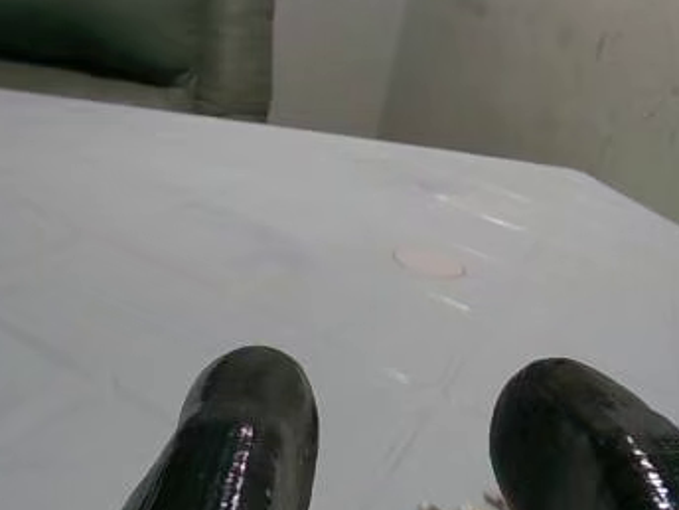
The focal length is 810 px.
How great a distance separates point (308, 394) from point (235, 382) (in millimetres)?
11

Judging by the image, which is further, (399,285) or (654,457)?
(399,285)

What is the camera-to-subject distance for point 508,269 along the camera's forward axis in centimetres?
56.7

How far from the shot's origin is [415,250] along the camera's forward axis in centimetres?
56.7

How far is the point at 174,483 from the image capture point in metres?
0.07

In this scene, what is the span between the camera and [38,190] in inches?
20.73

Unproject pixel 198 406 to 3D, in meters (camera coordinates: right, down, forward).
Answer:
(-0.015, 0.016, 0.085)

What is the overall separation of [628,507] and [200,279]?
14.98 inches

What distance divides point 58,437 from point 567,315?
33.6 centimetres

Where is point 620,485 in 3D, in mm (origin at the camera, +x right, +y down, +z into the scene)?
(25, 21, 70)

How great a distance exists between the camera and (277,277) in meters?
0.46

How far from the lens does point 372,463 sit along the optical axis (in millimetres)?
294

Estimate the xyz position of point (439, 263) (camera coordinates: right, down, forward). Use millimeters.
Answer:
(69, 6, 548)

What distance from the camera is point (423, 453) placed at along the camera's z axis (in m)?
0.31

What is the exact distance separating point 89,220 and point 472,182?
432mm

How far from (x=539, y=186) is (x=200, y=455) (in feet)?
2.73

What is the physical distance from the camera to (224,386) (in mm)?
88

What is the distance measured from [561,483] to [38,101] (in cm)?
77.6

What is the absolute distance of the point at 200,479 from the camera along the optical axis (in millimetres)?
68
